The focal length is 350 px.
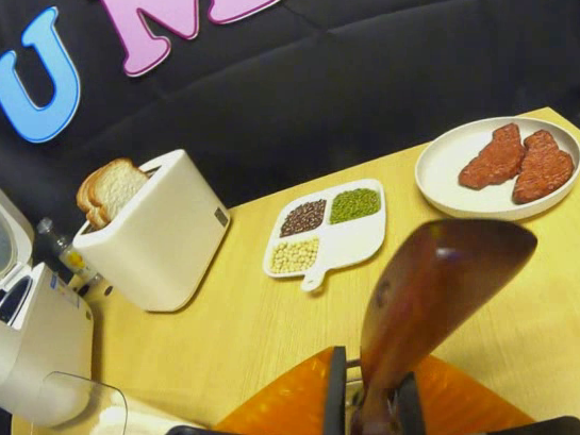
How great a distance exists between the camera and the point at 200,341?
377 mm

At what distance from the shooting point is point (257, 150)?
65.8 centimetres

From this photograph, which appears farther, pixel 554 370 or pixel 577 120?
pixel 577 120

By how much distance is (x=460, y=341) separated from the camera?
224mm

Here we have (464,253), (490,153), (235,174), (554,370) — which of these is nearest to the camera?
(464,253)

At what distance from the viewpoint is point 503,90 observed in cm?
50.7

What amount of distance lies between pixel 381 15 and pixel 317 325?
0.531 meters

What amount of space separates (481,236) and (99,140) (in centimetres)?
80.3

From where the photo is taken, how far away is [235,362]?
12.95 inches

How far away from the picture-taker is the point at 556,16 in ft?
1.241

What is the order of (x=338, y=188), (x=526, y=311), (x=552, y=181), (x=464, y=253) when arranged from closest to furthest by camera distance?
(x=464, y=253), (x=526, y=311), (x=552, y=181), (x=338, y=188)

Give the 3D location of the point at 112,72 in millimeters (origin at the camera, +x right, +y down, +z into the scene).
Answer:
(-385, -318, 575)

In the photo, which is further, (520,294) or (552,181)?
(552,181)

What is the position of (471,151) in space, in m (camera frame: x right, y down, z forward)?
(0.229, -0.095, 0.384)

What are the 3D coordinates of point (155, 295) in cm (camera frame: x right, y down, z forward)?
(-18.4, 11.7, 42.6)

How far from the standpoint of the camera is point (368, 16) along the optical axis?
0.465 m

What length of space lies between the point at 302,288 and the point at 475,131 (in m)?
0.316

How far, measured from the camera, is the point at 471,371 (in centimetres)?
19.9

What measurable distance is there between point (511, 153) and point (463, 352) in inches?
10.33

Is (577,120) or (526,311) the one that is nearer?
(526,311)

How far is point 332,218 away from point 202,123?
374 millimetres

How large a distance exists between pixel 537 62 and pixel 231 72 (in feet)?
1.900

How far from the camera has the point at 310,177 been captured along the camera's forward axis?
2.238 ft
